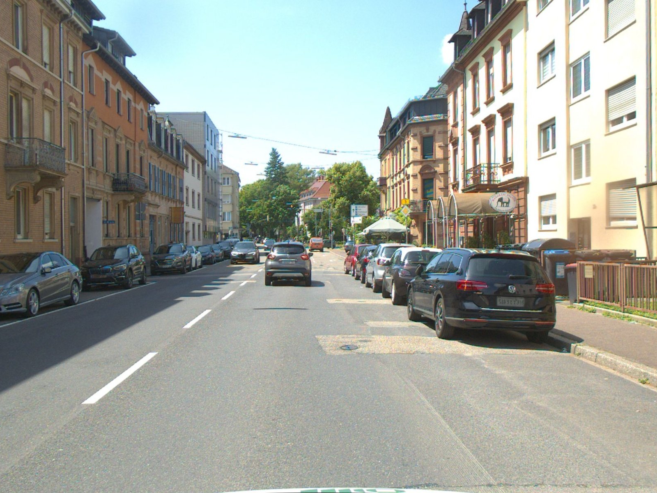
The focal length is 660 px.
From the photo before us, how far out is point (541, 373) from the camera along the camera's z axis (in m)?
8.20

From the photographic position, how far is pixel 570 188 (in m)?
23.7

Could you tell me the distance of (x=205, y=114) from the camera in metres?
71.7

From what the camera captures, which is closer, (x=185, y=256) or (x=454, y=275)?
(x=454, y=275)

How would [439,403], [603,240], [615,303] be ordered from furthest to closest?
[603,240] > [615,303] > [439,403]

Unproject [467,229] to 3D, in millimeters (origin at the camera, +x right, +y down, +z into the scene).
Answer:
(7884, -916, 37653)

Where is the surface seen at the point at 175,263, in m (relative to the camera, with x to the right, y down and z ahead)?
(-8.21, 0.88, 35.56)

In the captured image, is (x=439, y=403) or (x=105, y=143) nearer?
(x=439, y=403)

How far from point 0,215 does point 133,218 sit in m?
18.9

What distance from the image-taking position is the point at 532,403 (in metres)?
6.64

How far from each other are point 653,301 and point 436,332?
3915 mm

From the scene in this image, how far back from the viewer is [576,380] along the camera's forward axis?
783 cm

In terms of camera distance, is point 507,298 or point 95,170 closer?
point 507,298

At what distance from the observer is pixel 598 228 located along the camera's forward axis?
21205 millimetres

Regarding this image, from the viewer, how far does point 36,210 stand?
25492mm

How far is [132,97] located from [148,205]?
288 inches

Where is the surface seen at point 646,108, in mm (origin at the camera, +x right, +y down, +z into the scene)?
(8636, -3587, 18155)

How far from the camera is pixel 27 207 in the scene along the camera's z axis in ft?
81.1

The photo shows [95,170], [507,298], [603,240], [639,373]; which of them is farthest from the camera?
[95,170]

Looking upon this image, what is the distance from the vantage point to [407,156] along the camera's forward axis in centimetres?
5897

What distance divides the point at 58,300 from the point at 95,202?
18189 mm

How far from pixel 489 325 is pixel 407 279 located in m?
6.96

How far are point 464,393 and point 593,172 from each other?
54.7ft
